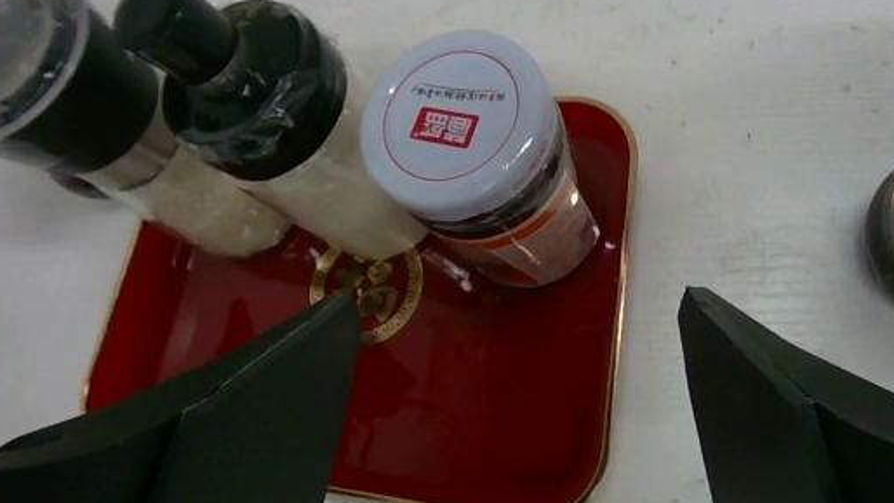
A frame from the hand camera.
the white-lidded jar at pixel <461, 129> width	5.2 cm.
measured depth of the white-lidded jar at pixel <461, 129>	20.5 cm.
the red tray distance from viewpoint	27.6 cm.
